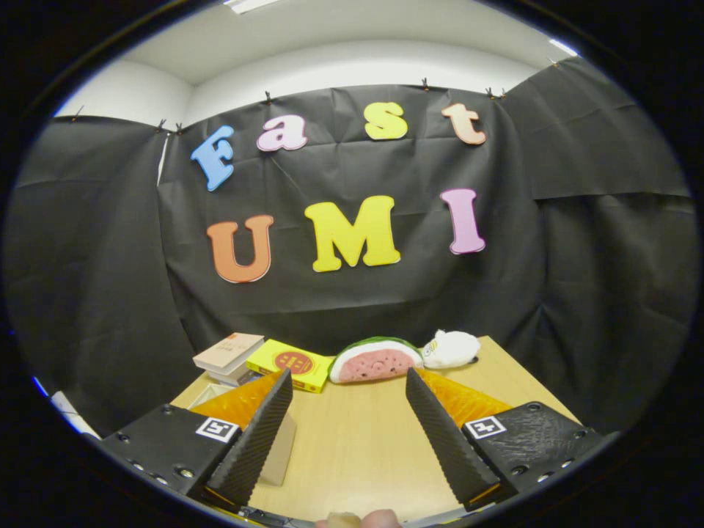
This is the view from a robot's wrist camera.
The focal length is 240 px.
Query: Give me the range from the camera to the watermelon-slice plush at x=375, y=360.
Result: 0.640 metres.
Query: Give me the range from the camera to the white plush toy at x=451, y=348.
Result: 0.637 metres.
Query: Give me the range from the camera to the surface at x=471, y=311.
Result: 0.926 metres.
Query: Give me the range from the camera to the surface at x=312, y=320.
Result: 0.942 metres.
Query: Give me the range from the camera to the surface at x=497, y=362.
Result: 0.606 metres.
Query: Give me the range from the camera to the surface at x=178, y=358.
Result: 0.848 metres.
